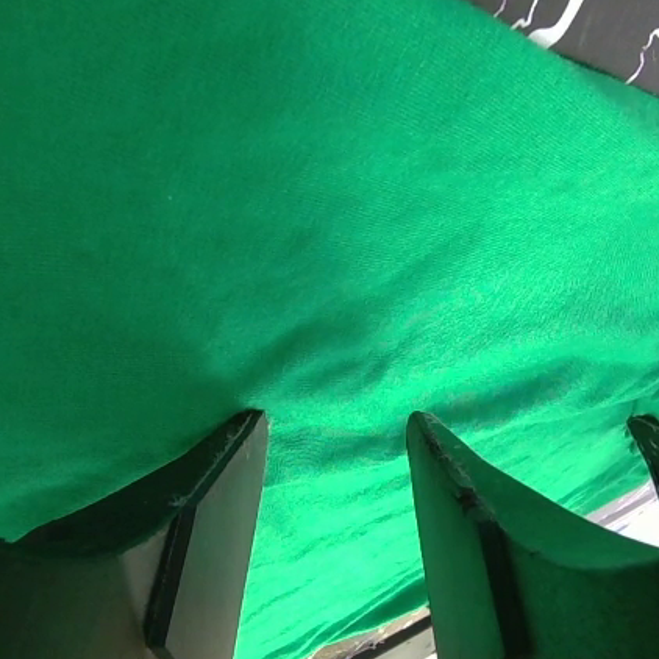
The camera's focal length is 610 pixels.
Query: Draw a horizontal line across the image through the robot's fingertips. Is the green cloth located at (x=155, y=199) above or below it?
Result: The green cloth located at (x=155, y=199) appears above the robot's fingertips in the image.
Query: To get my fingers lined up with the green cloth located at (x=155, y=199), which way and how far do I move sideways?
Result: 2.6 centimetres left, roughly.
